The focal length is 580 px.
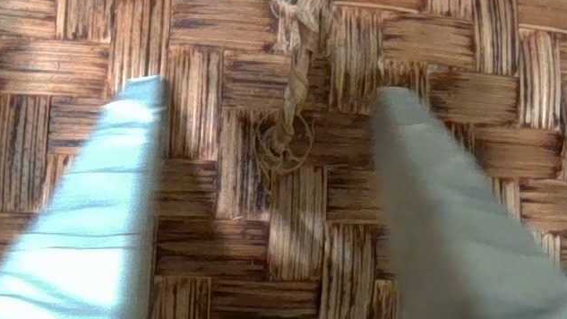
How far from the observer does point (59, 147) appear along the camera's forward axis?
12.6cm

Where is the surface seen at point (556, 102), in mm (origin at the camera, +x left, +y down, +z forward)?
(-71, -15, 159)

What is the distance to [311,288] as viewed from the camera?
136 mm

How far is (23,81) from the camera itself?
0.409ft

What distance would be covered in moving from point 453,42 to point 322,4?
35mm

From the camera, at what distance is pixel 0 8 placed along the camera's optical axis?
125 millimetres

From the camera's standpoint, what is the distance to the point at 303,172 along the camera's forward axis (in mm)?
137

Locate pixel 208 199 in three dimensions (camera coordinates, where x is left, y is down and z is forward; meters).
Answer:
(0.017, 0.009, 0.132)

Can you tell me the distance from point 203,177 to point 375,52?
5.2cm

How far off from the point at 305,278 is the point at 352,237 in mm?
14

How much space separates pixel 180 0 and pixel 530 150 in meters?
0.10

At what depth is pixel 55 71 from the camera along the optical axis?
0.13m

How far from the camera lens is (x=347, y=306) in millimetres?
138

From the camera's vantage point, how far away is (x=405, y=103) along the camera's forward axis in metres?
0.13

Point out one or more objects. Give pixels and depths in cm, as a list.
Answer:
- lid (4, 13): 12.5 cm
